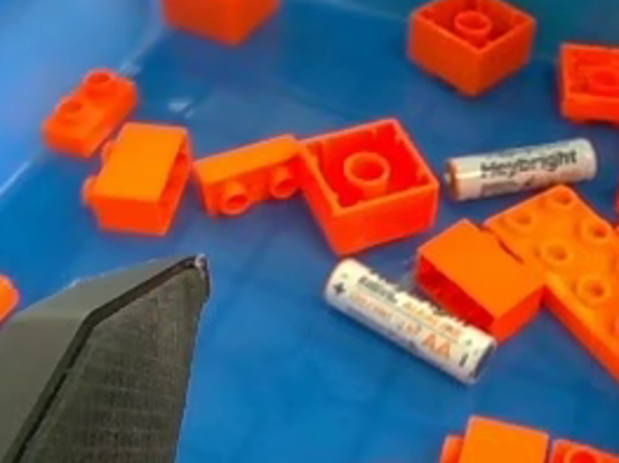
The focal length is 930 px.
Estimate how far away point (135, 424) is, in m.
0.080
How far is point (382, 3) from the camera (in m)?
0.345
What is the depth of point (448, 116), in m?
0.311
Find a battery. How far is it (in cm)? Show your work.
Pixel: (361, 294)
Endpoints: (332, 275), (483, 363)
Apparent size = sqrt((483 - 332)^2 + (363 - 275)^2) = 175 px
Actual size: about 4.6 cm
Distance = focal length * actual size / apparent size = 930 * 4.6 / 175 = 24.4 cm
